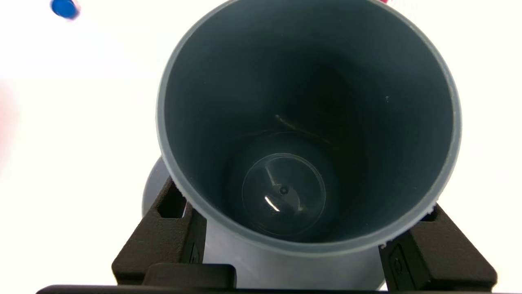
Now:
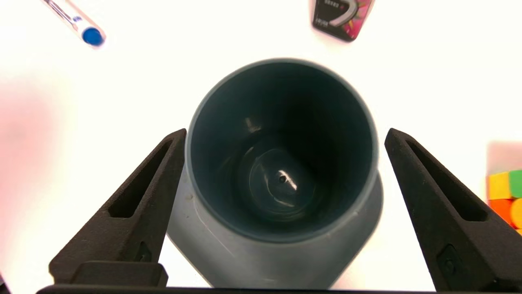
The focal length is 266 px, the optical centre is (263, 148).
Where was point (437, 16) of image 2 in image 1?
out of view
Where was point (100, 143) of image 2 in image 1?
[77, 136]
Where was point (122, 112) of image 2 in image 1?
[101, 99]
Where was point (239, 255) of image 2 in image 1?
[241, 270]
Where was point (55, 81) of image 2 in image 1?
[23, 61]
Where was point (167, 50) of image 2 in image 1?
[153, 23]
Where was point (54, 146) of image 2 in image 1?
[24, 139]
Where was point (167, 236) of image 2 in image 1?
hidden
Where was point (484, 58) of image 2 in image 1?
out of view
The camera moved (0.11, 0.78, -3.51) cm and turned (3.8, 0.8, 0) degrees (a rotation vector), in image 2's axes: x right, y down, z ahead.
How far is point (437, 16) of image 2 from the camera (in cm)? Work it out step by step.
Same point in image 1: out of view, so can't triangulate
Depth by eye: about 23.3 cm
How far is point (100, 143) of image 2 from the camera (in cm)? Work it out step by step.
Same point in image 1: (77, 136)
Lens distortion: small
With the camera's turn undone = (77, 136) rotated by (-3.8, -0.8, 0) degrees = (72, 154)
Shift in x = 72 - 100 = -28 px
Pixels from centre = 72 - 263 = -191 px
Depth = (focal length * move right - pixels from centre * move ahead) / shift = (266 * 0.11 - (-191) * (-3.51)) / (-28) = (29.26 - 670.41) / (-28) = -641.15 / (-28) = 22.9 cm
